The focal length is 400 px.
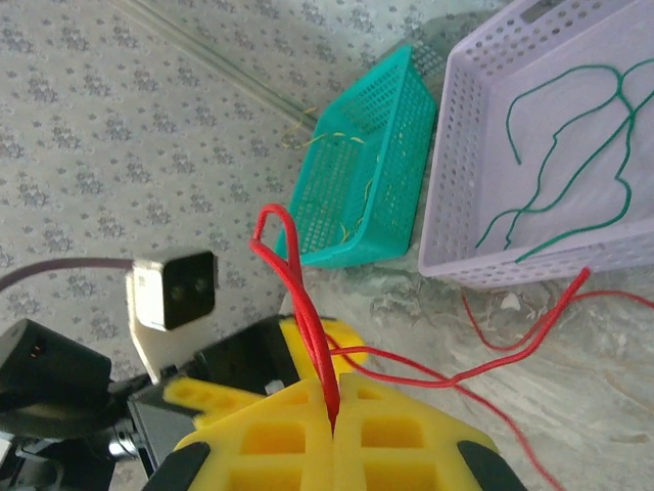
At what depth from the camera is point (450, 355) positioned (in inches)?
17.12

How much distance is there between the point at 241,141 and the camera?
0.878 m

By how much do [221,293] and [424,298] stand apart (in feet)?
1.576

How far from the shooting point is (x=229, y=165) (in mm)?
861

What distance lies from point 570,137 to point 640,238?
7.27 inches

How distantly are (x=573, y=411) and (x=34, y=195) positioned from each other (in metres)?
0.820

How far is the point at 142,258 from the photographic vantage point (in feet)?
0.722

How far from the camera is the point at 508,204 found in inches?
17.78

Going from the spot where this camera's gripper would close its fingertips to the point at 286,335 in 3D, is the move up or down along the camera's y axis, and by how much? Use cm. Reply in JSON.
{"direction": "down", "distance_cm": 2.3}

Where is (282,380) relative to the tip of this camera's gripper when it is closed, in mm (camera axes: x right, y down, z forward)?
(-32, 56, 178)

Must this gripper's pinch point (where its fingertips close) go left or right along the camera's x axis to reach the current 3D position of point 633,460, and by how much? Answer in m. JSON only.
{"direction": "right", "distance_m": 0.209}

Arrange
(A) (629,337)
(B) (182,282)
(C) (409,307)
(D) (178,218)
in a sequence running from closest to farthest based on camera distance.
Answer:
(B) (182,282), (A) (629,337), (C) (409,307), (D) (178,218)

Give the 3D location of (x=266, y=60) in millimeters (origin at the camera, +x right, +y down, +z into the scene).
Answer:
(-129, -384, 823)

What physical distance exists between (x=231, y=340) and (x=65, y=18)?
0.785 metres

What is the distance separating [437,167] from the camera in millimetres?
459

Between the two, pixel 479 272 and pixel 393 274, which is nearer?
pixel 479 272

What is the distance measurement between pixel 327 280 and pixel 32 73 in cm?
63.1

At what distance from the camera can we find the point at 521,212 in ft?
1.412

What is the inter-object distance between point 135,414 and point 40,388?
0.304 ft

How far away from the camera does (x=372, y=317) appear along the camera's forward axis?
0.573 metres

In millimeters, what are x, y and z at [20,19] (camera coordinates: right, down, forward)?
(-531, -390, 685)

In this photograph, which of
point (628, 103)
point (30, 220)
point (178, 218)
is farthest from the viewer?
point (178, 218)

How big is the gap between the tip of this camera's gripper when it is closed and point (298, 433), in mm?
23

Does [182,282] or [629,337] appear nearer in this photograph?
[182,282]

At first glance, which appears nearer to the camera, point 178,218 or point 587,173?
point 587,173

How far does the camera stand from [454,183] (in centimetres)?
46.9

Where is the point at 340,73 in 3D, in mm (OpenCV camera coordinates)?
(24, -341, 784)
